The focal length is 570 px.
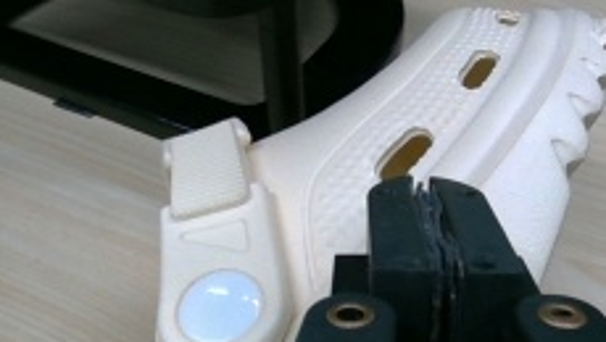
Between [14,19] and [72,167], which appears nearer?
[72,167]

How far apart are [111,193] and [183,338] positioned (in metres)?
0.19

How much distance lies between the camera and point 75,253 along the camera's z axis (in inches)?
9.60

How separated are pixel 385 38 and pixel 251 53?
0.08 metres

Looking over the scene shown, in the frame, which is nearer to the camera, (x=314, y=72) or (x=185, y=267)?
(x=185, y=267)

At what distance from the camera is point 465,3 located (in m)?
0.38

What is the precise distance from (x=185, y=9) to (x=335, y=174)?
105mm

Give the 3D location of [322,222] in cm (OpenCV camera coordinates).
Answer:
(0.4, 1.1, 11.9)

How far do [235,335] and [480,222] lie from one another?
42mm

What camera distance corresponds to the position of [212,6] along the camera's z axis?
203 millimetres

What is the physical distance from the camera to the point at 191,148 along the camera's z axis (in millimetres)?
137

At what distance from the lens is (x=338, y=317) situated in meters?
0.07

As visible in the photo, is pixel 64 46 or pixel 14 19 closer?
pixel 64 46

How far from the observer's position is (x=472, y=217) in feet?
0.30

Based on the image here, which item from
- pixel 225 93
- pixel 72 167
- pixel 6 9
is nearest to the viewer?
pixel 72 167

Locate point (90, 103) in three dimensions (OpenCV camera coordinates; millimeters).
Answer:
(-106, -34, 304)

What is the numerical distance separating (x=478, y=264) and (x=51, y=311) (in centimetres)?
19.4

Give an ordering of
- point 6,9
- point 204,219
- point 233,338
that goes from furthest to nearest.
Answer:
1. point 6,9
2. point 204,219
3. point 233,338

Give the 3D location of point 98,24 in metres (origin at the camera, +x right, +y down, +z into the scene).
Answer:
(-0.123, -0.089, 0.368)

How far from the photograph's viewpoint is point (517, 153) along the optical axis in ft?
0.42

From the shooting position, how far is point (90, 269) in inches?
9.36

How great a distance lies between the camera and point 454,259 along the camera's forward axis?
0.08 meters

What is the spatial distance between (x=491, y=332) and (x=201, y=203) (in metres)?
0.06
